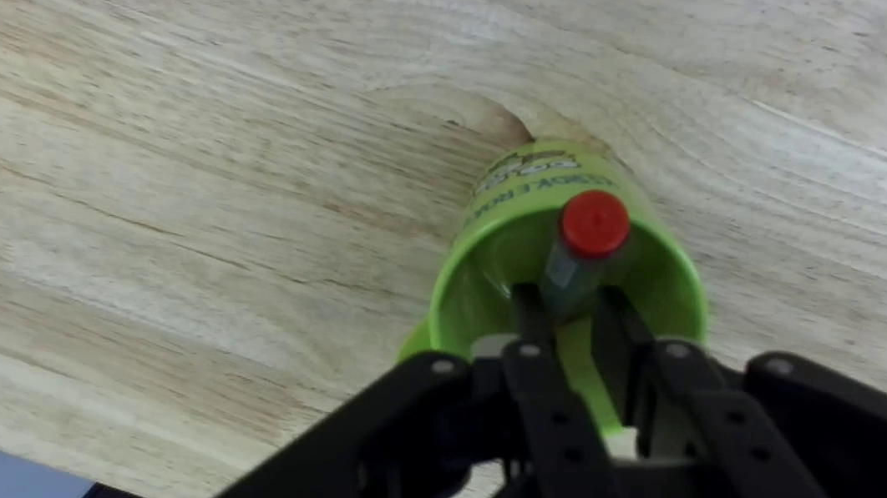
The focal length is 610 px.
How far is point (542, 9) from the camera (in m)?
0.24
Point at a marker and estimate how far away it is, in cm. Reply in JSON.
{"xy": [592, 223], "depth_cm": 15.4}
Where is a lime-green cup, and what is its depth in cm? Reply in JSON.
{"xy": [551, 169], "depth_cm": 20.7}
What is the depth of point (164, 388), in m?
0.33
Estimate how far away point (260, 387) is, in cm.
32.7
